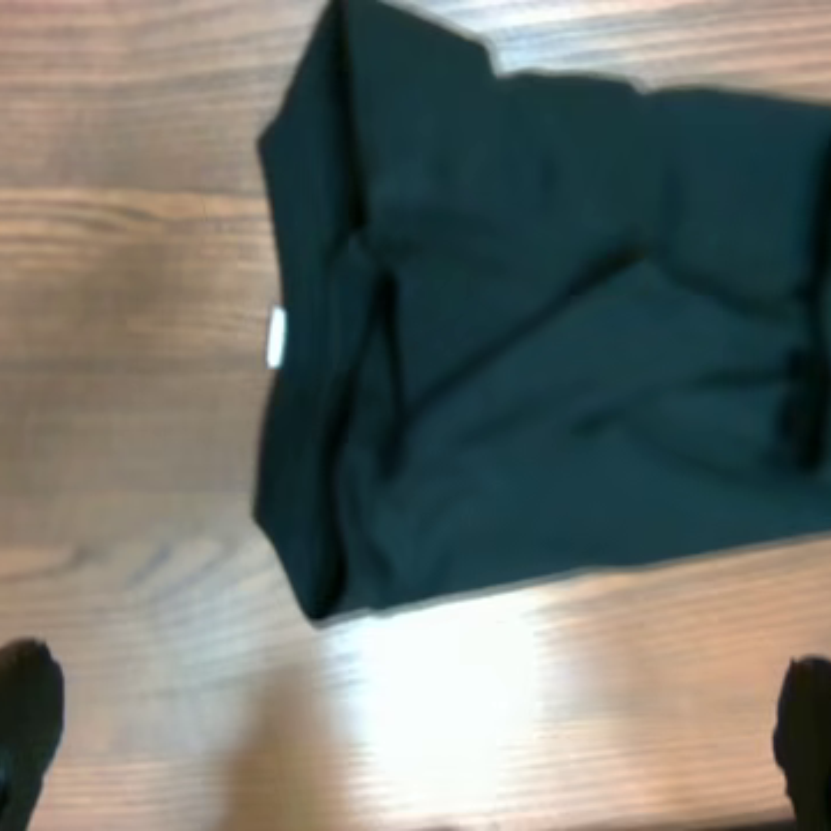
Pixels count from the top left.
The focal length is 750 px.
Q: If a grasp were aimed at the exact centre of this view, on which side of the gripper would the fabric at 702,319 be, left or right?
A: right
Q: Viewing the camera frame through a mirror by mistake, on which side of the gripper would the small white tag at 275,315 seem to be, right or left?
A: right
